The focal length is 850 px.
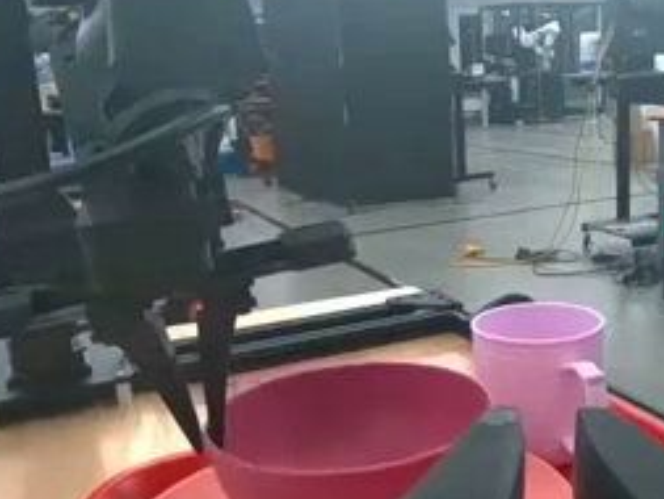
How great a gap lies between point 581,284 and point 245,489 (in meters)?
4.06

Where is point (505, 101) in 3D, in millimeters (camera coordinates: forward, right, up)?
(6095, 1267, 1073)

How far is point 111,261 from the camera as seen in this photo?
1.235 feet

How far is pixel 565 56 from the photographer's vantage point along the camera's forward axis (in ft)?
19.42

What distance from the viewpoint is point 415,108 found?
5.86m

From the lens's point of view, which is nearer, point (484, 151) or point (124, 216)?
point (124, 216)

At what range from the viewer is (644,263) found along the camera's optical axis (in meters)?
4.30

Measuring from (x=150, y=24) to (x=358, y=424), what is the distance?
0.845 ft

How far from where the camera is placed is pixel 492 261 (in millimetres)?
4553

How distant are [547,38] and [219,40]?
5.94 m

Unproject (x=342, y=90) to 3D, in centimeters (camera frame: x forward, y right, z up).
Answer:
(565.7, 9.3, 102.8)

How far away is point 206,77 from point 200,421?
18.2cm

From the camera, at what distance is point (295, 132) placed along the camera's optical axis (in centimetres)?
612.2

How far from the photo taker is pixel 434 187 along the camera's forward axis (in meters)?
6.01

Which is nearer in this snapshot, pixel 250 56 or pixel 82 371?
pixel 250 56

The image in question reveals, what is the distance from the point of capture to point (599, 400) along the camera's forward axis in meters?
0.48

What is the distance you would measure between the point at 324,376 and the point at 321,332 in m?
0.33

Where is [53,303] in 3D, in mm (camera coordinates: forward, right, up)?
(440, -134, -27)

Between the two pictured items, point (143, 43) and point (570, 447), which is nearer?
point (143, 43)

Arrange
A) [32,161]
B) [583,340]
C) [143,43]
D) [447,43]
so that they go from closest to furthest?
[143,43], [583,340], [32,161], [447,43]

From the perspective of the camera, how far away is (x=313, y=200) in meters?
6.02

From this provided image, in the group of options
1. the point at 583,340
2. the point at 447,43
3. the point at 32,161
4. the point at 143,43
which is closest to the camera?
the point at 143,43

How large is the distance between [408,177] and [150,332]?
5563 millimetres
